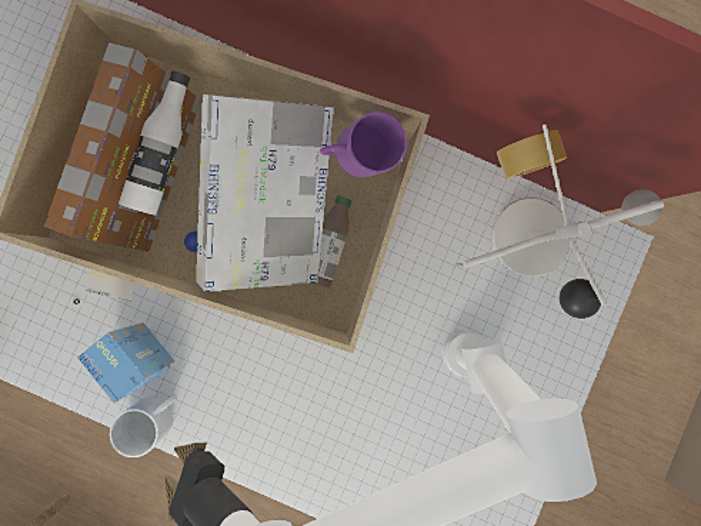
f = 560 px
**As seen in the photo, which lies farther from the camera: the box located at (260, 192) or pixel (291, 63)?**
Of the pair the box located at (260, 192) and pixel (291, 63), the one farther out is pixel (291, 63).

**As seen in the photo, which lies farther from the camera: pixel (250, 43) or pixel (52, 43)?**
Of the pair pixel (250, 43) and pixel (52, 43), the one farther out is pixel (250, 43).

**As seen in the photo, which lies farther from the camera: pixel (310, 196) or pixel (62, 416)?**
Of the pair pixel (310, 196) and pixel (62, 416), the one farther out is pixel (62, 416).

**Between the box located at (260, 192) and the mug located at (139, 428), how far is it?**
The vector from the mug located at (139, 428) to the box located at (260, 192) has a length of 20.0 in.

**Please tell me the depth of the mug located at (139, 428) as seen from the camera.**
The camera sees the mug located at (139, 428) at a depth of 41.1 in.

**Let me check the distance from pixel (52, 43) to pixel (132, 342).**
The real-world distance between pixel (52, 43) and pixel (132, 342) is approximately 23.3 in.

